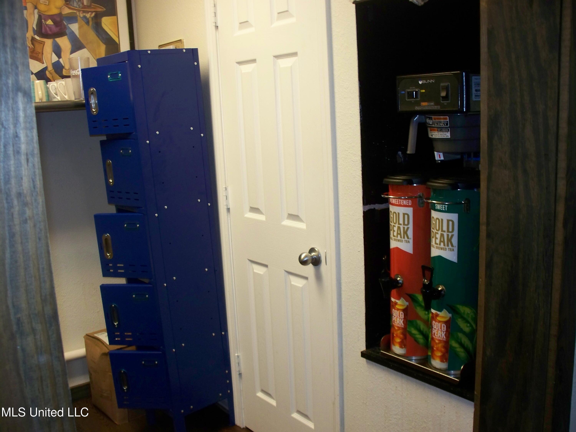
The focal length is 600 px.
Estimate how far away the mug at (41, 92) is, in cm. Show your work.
Opposite edges: (40, 80), (42, 101)
True span ≈ 9.3 cm
Span in pixels = √((42 − 40)² + (101 − 80)²) = 21 px
Depth = focal length × true span / span in pixels = 600 × 9.3 / 21 = 265.7 cm
